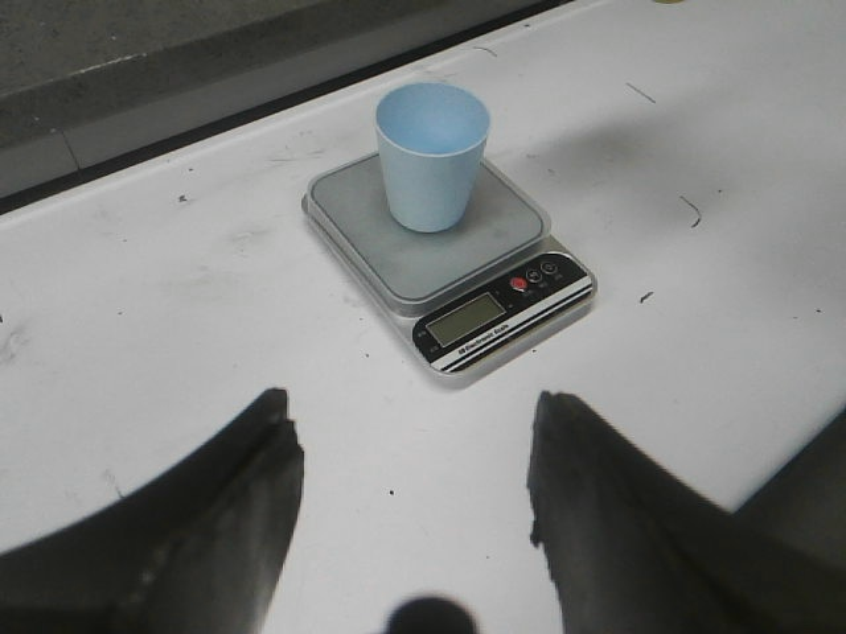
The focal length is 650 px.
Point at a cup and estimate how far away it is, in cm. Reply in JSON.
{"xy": [432, 126], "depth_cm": 45.4}
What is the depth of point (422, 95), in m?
0.442
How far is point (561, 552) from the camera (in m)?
0.103
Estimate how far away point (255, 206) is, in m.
0.530
